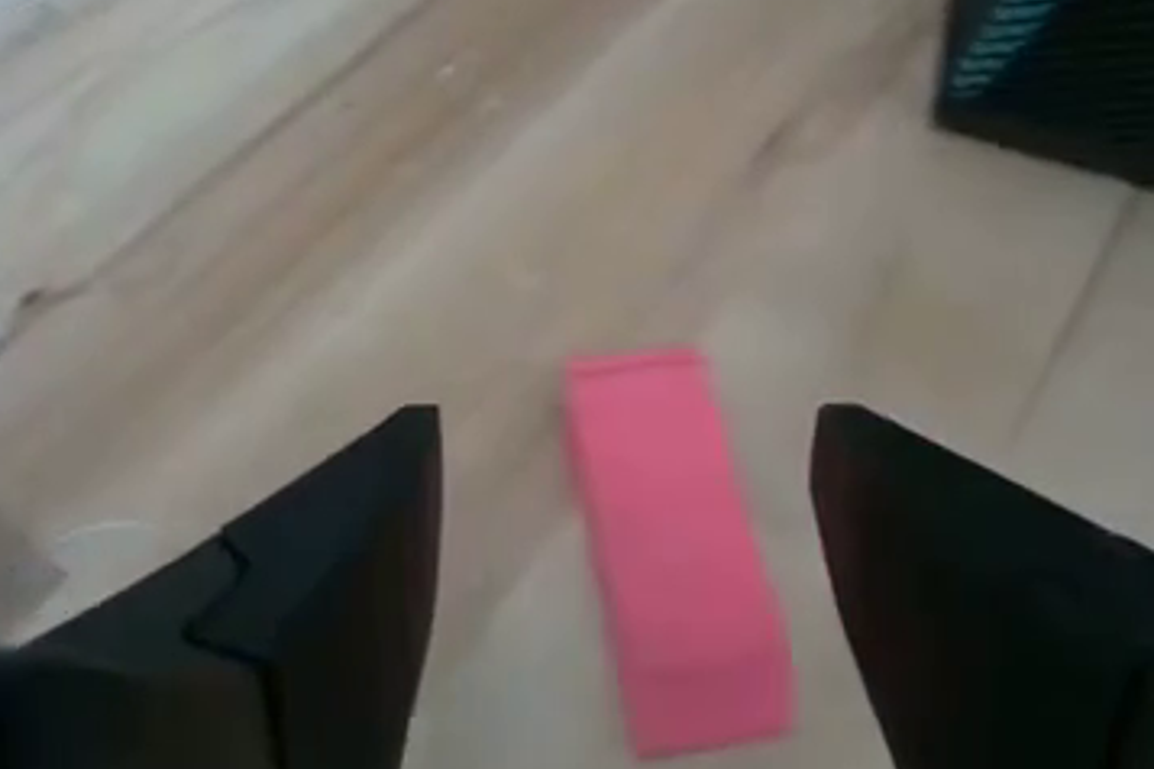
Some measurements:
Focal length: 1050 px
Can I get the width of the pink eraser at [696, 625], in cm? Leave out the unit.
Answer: 2.1
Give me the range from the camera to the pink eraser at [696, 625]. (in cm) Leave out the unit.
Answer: 13.0
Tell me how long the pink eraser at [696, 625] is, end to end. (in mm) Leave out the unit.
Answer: 53
